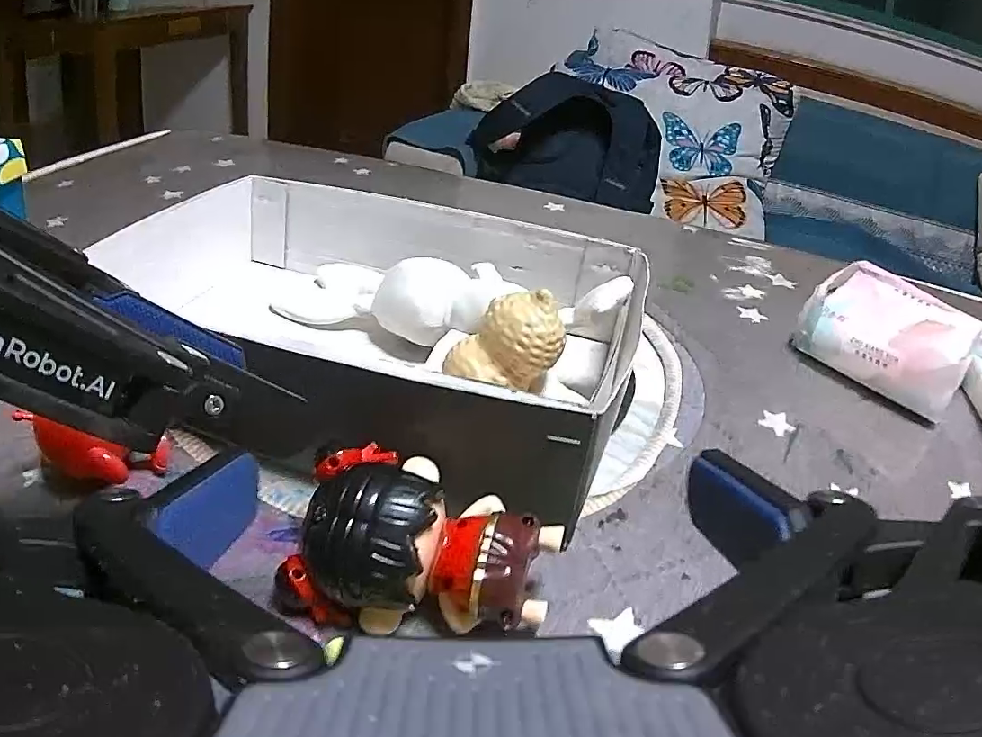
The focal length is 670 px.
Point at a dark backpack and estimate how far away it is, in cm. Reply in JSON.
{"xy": [589, 142], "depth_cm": 141.5}
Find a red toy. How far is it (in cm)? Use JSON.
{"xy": [75, 451], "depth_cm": 24.6}
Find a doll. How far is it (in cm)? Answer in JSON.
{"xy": [384, 544], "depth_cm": 20.8}
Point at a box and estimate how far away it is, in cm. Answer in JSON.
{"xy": [214, 256], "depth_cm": 44.0}
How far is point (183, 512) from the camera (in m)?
0.09
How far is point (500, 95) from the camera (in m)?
1.72
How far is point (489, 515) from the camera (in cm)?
22.5
